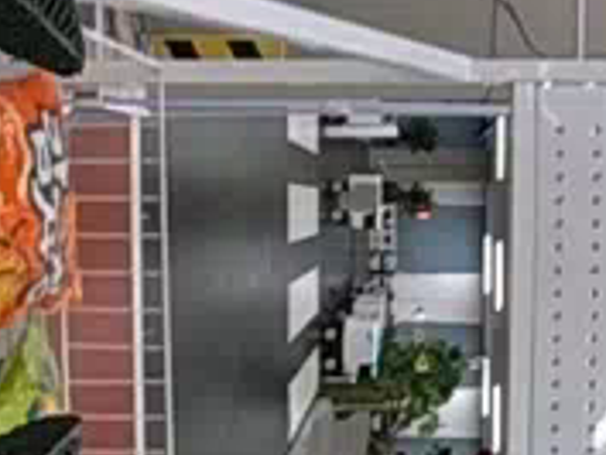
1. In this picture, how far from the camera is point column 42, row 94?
That's 44.3cm.
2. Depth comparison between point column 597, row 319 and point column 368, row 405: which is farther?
I'd go with point column 368, row 405.
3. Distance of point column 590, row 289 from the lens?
Depth: 49.7cm.
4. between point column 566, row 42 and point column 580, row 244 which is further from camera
Point column 566, row 42, it's more distant.
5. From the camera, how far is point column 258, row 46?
225.0cm, roughly.
